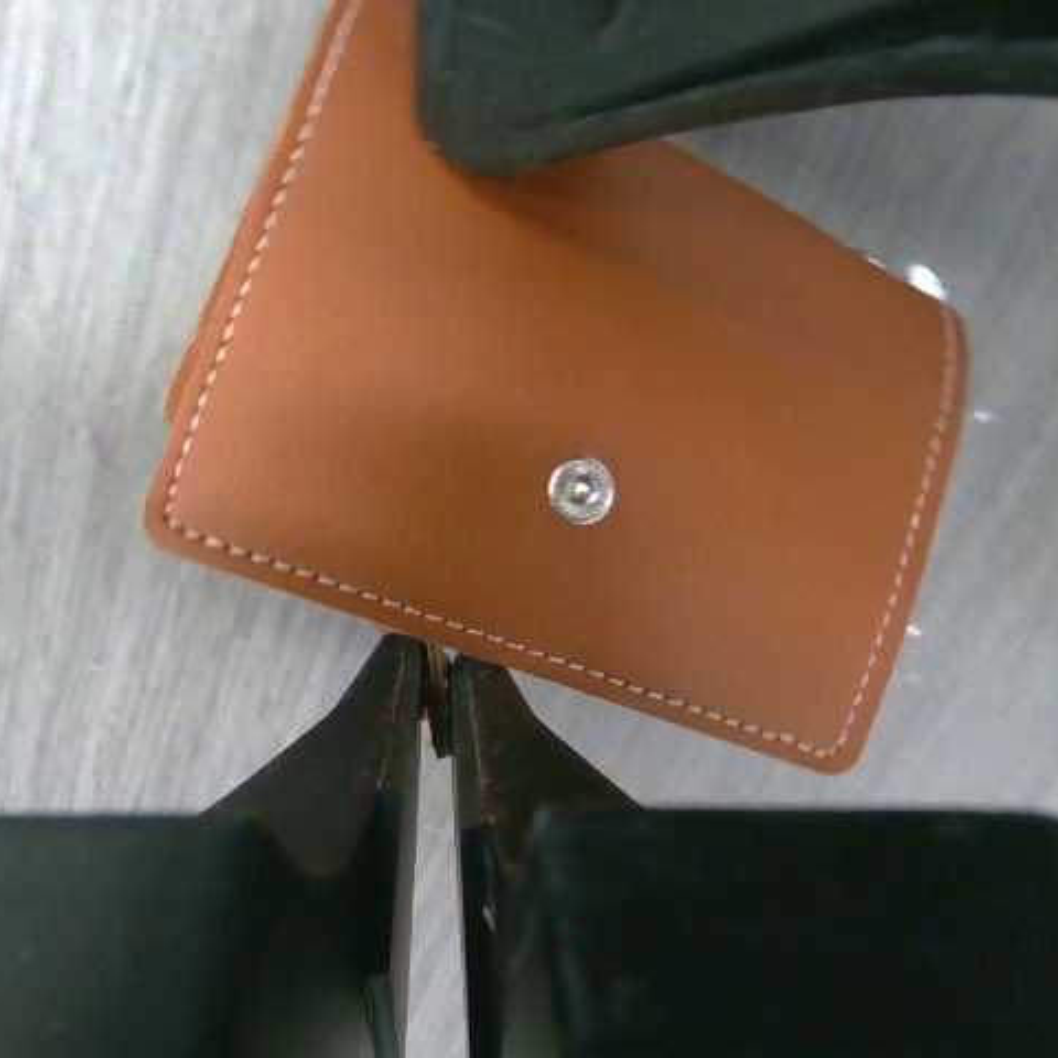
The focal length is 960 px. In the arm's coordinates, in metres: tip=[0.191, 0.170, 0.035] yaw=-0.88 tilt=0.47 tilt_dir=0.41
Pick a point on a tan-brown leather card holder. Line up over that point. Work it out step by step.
Tan-brown leather card holder: pixel (466, 331)
Where the gripper would land: (413, 580)
Offset right in the image ≈ 0.004 m
Offset up in the image ≈ 0.052 m
Image right, in the arm's axes = (cos(yaw), sin(yaw)) = (cos(-0.88), sin(-0.88)) = (0.637, -0.771)
Image up, in the arm's axes = (-sin(yaw), cos(yaw)) = (0.771, 0.637)
Move = offset right × image right + offset up × image up = 0.004 × (0.637, -0.771) + 0.052 × (0.771, 0.637) = (0.043, 0.030) m
New position = tip + move = (0.191, 0.170) + (0.043, 0.030) = (0.234, 0.200) m
Length of the move = √(0.043² + 0.030²) = 0.052 m
Lined up before moving (within 0.02 m)? 0.052 ≥ 0.02, so no
